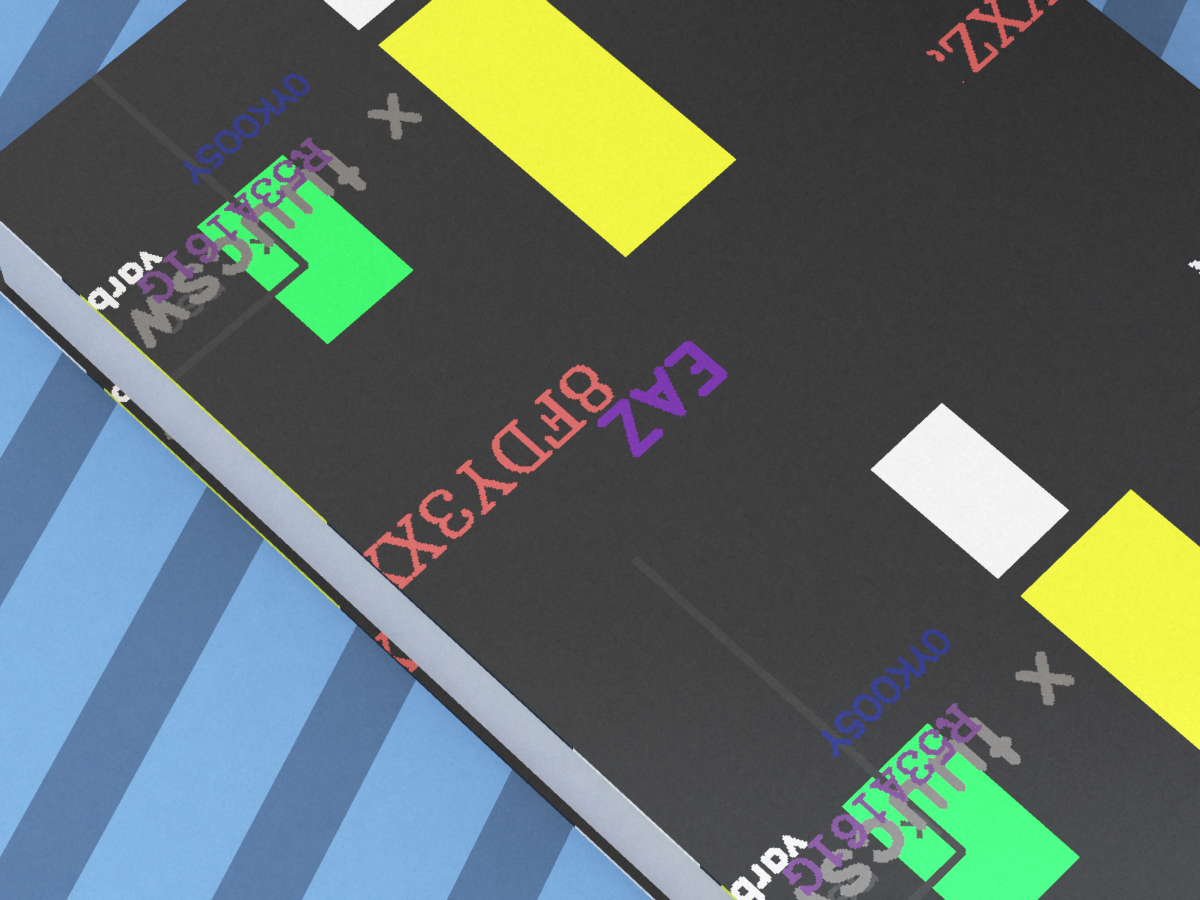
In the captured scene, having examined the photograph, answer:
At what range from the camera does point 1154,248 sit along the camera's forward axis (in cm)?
55.7

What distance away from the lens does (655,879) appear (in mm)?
542

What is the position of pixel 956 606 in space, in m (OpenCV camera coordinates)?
(0.049, 0.021, 0.532)

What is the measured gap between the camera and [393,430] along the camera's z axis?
1.787 ft

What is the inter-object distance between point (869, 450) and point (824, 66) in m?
0.06

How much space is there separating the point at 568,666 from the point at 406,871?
42mm

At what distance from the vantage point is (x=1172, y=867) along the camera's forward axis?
0.52 meters

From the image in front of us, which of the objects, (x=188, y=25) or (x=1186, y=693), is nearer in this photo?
(x=1186, y=693)

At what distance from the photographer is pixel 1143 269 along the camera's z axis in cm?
55.6

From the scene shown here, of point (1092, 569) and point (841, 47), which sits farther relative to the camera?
point (841, 47)

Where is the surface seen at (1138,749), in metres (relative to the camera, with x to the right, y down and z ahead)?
(0.072, 0.040, 0.522)

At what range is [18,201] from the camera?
562 mm

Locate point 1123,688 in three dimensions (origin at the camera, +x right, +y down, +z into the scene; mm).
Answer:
(71, 32, 526)

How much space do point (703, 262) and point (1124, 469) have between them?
0.07 metres

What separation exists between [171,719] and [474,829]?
0.05 metres

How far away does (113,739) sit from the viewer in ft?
1.82

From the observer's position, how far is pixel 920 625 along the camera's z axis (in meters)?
0.53

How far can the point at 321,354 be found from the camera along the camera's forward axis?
55.0 centimetres

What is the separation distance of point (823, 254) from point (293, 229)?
7.6 cm

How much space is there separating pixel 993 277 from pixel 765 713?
75 mm
